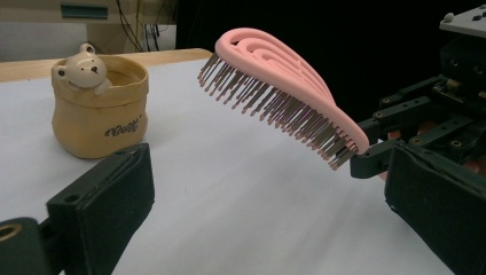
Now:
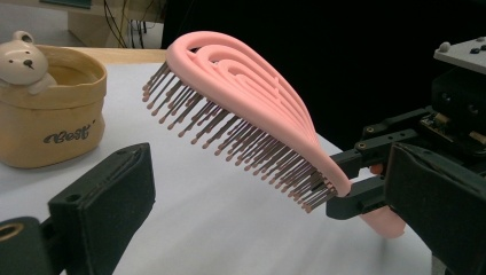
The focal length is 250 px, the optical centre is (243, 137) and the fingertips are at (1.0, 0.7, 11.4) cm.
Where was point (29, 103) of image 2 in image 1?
[94, 103]
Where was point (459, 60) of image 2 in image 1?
[462, 28]
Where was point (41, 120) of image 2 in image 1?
[103, 117]
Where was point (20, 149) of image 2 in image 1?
[87, 142]
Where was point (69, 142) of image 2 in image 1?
[123, 135]
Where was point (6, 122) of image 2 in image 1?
[76, 120]
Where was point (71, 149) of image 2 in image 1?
[124, 141]
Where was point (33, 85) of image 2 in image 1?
[97, 87]
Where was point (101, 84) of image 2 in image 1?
[145, 83]
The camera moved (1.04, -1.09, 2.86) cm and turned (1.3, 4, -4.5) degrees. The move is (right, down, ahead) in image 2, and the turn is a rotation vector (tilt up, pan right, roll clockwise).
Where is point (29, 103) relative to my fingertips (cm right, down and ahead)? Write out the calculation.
In image 1: (94, 103)
Lens distortion: small
With the camera's turn undone = (94, 103) rotated by (-1.3, -4, 4.5) degrees = (73, 95)
Parallax in x = 73 - 29 = 44 px
Pixels from centre = 73 - 243 = -170 px
Depth = (focal length * move right - pixels from centre * move ahead) / parallax = (250 * 1.04 - (-170) * 2.86) / 44 = (260 - (-486.2)) / 44 = 746.2 / 44 = 17.0 cm
Right of the camera ≈ -14.8 cm
Down from the camera ≈ -2.3 cm
From the fingertips = (right, down, depth) - fingertips = (-14.8, -2.3, 17.0) - (1.0, 0.7, 11.4) = (-15.8, -3.0, 5.6) cm
If I closed now, would that point be between the fingertips? no
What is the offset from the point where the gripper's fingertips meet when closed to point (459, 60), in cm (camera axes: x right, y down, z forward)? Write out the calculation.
In image 1: (462, 28)
Lens distortion: small
With the camera's turn undone = (462, 28) rotated by (-1.3, -4, 4.5) degrees = (438, 56)
Parallax in x = 438 - 459 = -21 px
Pixels from centre = 438 - 243 = 195 px
Depth = (focal length * move right - pixels from centre * move ahead) / parallax = (250 * 1.04 - 195 * 2.86) / (-21) = (260 - 557.7) / (-21) = -297.7 / (-21) = 14.2 cm
Right of the camera ≈ 12.4 cm
Down from the camera ≈ -4.5 cm
From the fingertips = (right, down, depth) - fingertips = (12.4, -4.5, 14.2) - (1.0, 0.7, 11.4) = (11.4, -5.2, 2.8) cm
If I closed now, would that point be between the fingertips? no
